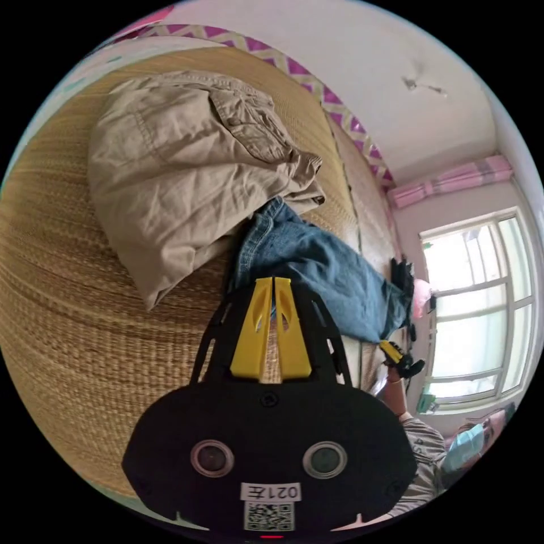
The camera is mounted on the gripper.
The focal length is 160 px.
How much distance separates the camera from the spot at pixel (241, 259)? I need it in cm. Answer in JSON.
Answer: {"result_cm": 22.8}
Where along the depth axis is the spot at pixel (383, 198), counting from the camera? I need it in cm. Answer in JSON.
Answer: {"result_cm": 171.7}
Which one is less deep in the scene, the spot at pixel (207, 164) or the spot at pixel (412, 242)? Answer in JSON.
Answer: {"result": "spot at pixel (207, 164)"}
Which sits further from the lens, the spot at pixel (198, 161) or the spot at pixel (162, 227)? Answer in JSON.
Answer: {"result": "spot at pixel (198, 161)"}
